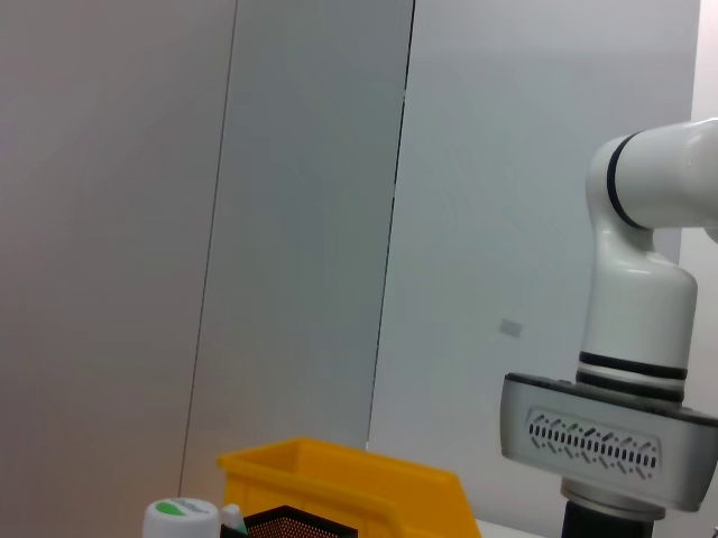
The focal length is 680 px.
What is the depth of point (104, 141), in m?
0.561
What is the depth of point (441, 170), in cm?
101.7
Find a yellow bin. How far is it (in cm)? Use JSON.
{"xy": [332, 490], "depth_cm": 56.9}
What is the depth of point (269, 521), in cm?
52.4
